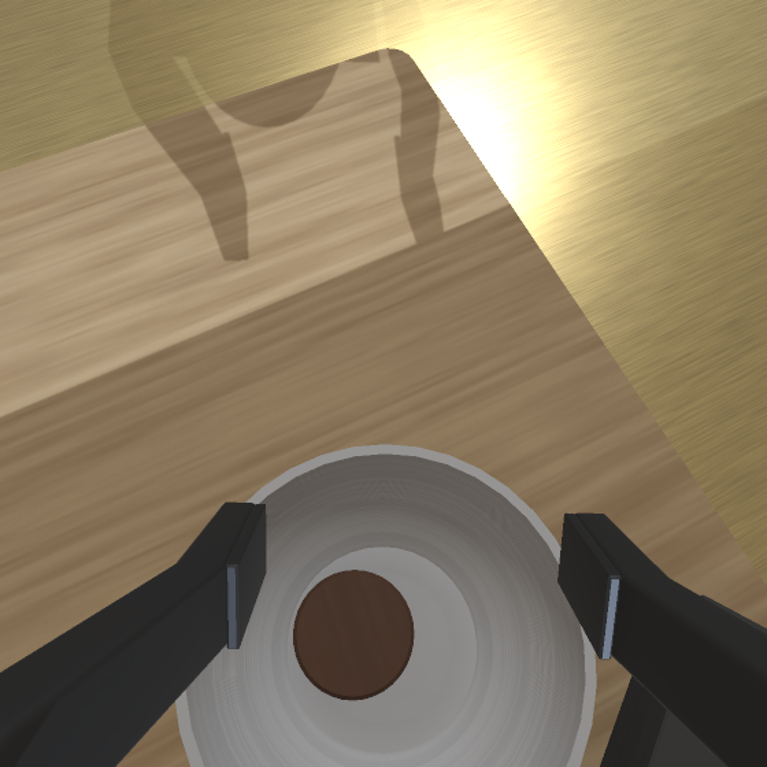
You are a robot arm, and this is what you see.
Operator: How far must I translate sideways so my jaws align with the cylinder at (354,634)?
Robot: Left 1.5 centimetres
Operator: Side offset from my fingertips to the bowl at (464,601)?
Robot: Right 2.0 centimetres
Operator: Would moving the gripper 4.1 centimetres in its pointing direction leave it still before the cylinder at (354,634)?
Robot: No
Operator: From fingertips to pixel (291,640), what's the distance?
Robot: 8.1 centimetres
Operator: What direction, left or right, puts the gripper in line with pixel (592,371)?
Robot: Right
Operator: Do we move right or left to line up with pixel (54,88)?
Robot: Left
